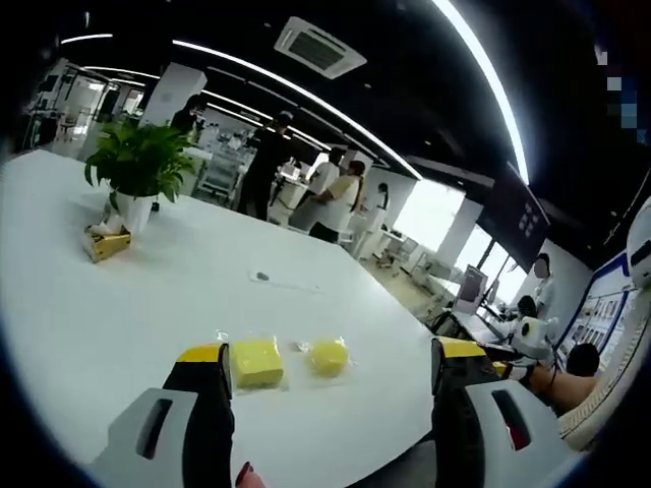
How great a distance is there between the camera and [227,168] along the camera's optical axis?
2852mm

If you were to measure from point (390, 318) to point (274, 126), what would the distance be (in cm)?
273.3

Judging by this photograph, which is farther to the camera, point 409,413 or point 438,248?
point 438,248

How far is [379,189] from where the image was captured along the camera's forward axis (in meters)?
3.923

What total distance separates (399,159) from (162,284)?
5.486 metres

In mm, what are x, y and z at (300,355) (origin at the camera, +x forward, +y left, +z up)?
(428, 64, -246)

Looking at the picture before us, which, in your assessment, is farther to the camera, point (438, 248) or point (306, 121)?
point (306, 121)

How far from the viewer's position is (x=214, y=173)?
9.014 feet

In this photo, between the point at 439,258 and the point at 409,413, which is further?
the point at 439,258

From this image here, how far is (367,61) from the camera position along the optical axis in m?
1.875

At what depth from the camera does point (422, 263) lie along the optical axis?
4.781m

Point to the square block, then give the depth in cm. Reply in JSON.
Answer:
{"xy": [255, 361], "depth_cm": 31.2}

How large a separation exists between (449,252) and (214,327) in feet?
16.987

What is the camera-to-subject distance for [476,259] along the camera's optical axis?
4.028 meters

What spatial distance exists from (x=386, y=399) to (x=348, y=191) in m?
2.078

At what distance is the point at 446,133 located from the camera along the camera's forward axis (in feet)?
9.439

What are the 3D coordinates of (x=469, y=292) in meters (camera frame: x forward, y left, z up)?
(0.929, -0.727, -0.252)

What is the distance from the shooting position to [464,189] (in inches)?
179.74

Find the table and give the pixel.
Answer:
(122, 305)
